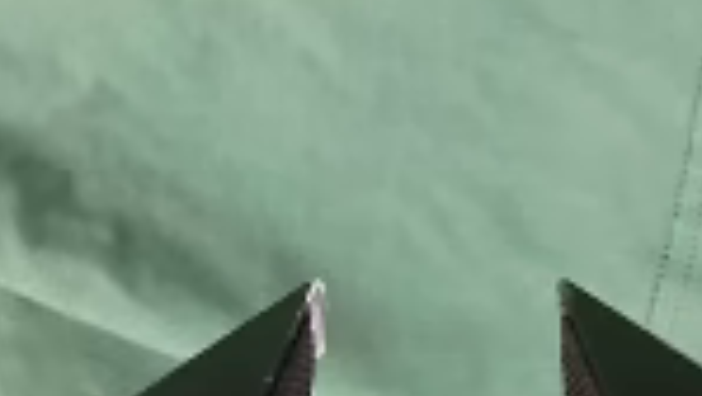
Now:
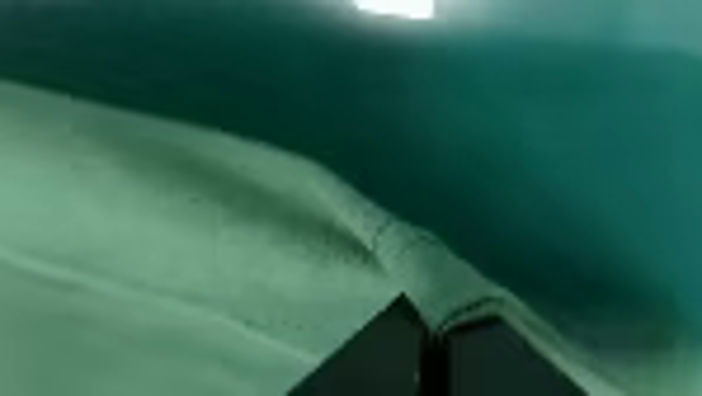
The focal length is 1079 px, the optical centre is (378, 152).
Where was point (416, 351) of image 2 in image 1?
on the gripper
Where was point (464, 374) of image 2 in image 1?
on the gripper
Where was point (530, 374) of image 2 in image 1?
on the gripper
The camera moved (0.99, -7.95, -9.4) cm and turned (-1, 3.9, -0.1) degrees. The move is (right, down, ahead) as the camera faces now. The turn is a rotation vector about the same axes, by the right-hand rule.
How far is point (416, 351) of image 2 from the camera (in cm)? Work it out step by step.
Same point in image 1: it moves with the camera, so can't triangulate
Estimated depth ≈ 14.0 cm
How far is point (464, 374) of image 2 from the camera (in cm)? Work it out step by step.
Same point in image 1: it moves with the camera, so can't triangulate
Estimated depth ≈ 13.3 cm
